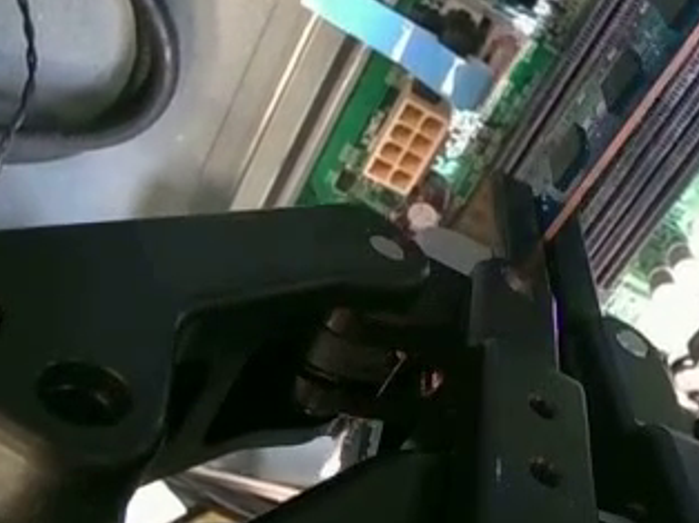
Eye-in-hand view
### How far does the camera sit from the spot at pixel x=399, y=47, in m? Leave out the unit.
0.152

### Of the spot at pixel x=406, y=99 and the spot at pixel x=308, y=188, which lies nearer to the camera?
spot at pixel x=406, y=99

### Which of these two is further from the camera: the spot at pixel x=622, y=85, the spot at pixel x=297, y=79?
spot at pixel x=297, y=79

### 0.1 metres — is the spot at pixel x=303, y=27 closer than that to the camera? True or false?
false

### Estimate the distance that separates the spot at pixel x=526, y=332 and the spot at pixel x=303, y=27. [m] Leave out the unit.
0.096

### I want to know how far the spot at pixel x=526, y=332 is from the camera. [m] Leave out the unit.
0.113

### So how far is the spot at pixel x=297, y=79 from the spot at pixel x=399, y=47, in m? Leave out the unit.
0.041

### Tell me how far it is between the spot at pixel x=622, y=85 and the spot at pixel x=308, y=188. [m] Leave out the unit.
0.068

